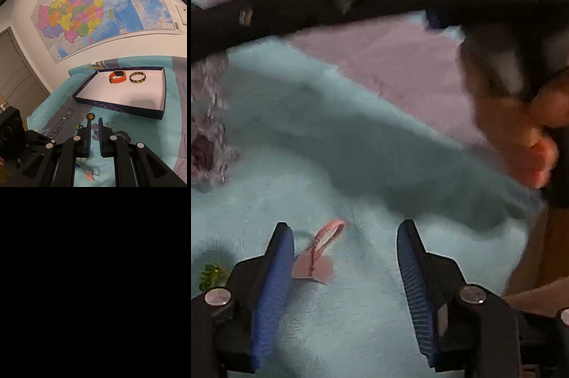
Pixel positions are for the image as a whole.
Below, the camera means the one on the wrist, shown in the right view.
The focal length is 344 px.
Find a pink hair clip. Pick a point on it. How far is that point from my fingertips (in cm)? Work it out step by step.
Where the fingertips would meet: pixel (343, 233), depth ~ 13.1 cm
Pink hair clip: pixel (315, 258), depth ~ 14.4 cm
Forward = object depth - fingertip depth = 14.4 - 13.1 = 1.3 cm
Right of the fingertips ~ -1.2 cm
Down from the fingertips ~ 1.5 cm
Total distance = sqrt(forward**2 + right**2 + down**2) = sqrt(1.3**2 + (-1.2)**2 + 1.5**2) = 2.3 cm
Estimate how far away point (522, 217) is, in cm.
20.3
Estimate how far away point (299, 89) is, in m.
0.244
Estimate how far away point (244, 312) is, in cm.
7.4
